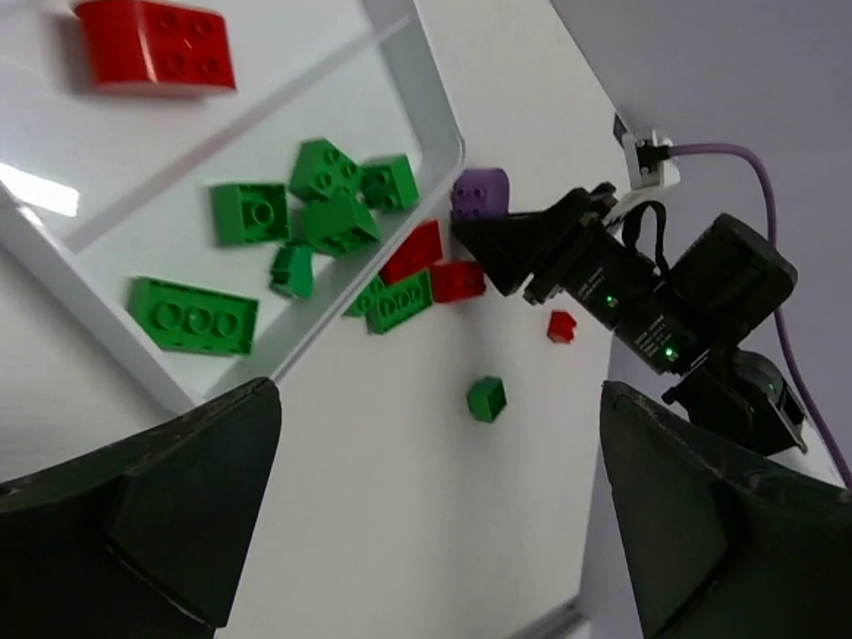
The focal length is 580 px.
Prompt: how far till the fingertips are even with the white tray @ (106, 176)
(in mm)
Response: Looks like 130 mm.

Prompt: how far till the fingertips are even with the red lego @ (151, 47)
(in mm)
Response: Looks like 150 mm.

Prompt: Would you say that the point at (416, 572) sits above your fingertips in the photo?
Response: No.

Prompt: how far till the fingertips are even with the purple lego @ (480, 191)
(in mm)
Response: Looks like 307 mm.

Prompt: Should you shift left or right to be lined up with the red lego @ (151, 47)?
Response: Looks like left.

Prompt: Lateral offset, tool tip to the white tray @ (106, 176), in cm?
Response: 15.3 cm left, approximately.

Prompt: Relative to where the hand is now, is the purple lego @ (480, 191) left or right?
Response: Going by the photo, right.

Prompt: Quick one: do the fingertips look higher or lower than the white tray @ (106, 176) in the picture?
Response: The fingertips are lower in the picture.

